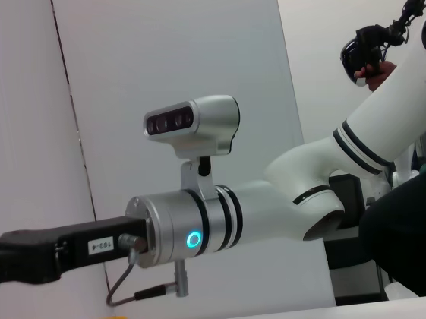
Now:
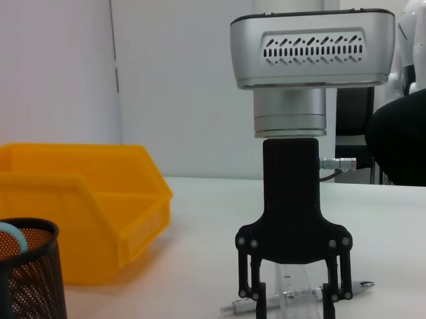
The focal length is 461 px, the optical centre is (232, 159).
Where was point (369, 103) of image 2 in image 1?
[357, 192]
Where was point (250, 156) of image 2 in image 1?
[244, 289]
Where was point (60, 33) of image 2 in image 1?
[34, 203]
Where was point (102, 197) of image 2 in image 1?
out of view
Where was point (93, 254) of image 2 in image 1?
out of view
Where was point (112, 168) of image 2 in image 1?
out of view
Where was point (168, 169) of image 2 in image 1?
[160, 317]
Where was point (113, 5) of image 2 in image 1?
[87, 162]
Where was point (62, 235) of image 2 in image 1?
out of view
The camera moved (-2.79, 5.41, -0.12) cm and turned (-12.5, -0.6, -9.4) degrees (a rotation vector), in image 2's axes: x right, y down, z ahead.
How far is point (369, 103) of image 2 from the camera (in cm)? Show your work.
Same point in image 1: (357, 192)
Lens distortion: small
Corrected for the turn = (357, 192) rotated by (12.5, 0.6, 9.4) degrees = (364, 112)
Shift in y = 112 − 103 = 9 px, too small to triangulate
Estimated depth ≈ 248.5 cm
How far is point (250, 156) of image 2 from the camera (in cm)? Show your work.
Same point in image 1: (244, 289)
Lens distortion: small
Corrected for the turn = (244, 289) rotated by (12.5, 0.6, 9.4) degrees = (236, 186)
Shift in y = 186 − 156 = 30 px
Pixels from centre = 186 − 159 = 27 px
Depth = (focal length × move down − pixels from centre × move ahead) / shift = (461 × 5.41 − 27 × (-0.12)) / 30 = (2494.01 − (-3.24)) / 30 = 2497.25 / 30 = 83.2 cm
